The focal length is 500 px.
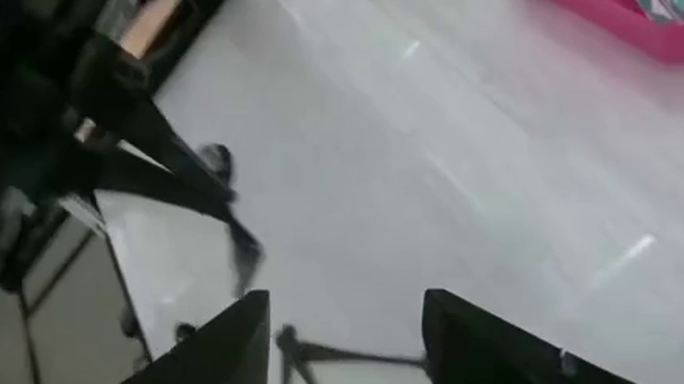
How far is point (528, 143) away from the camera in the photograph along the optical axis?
427 millimetres

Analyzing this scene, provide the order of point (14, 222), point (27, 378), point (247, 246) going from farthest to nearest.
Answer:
point (27, 378) → point (247, 246) → point (14, 222)

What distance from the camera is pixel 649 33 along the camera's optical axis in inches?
14.05

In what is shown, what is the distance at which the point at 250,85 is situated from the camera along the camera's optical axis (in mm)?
637

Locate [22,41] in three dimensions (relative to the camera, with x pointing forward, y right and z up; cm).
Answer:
(16.7, -11.1, 5.3)

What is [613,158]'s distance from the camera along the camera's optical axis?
0.390 m

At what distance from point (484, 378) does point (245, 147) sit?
557 millimetres

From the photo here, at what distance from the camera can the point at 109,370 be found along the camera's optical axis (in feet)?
6.454

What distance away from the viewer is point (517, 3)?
469mm

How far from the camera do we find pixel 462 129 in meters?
0.462

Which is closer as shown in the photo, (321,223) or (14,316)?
(321,223)

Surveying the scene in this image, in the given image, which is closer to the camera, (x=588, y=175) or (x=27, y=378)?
(x=588, y=175)

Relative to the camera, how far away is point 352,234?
1.617 ft

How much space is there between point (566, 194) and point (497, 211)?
0.174ft

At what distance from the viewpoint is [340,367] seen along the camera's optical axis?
0.458 metres

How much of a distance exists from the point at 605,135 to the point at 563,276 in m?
0.111

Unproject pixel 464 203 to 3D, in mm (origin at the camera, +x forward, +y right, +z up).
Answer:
(441, 104, -11)

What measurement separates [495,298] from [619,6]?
8.71 inches

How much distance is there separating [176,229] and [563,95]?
0.468 m

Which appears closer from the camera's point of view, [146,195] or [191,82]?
[146,195]

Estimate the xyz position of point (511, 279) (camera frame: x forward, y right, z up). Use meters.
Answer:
(0.403, 0.132, -0.069)

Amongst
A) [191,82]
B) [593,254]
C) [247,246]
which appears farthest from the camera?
[191,82]

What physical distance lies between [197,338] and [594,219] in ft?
1.218
